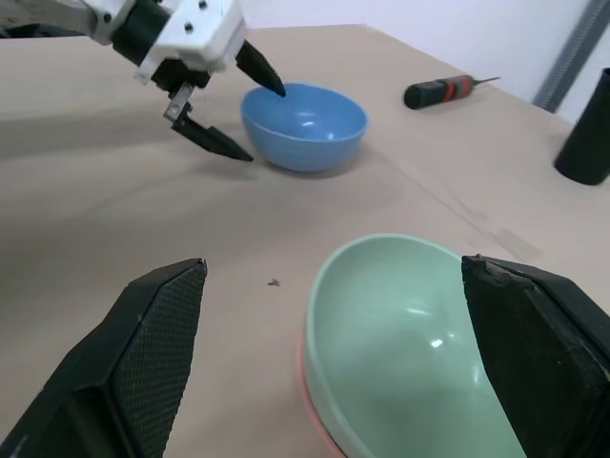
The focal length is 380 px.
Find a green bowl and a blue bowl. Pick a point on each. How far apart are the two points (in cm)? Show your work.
Green bowl: pixel (417, 339), depth ≈ 24.3 cm
Blue bowl: pixel (308, 131), depth ≈ 44.1 cm
Difference across the image ≈ 19.8 cm
Depth difference = 44.1 - 24.3 = 19.8 cm
Total distance = sqrt(difference across the image^2 + depth difference^2) = sqrt(19.8^2 + 19.8^2) = 28.0 cm
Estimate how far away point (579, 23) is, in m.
0.831
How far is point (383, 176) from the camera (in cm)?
42.0
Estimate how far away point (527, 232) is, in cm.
38.8
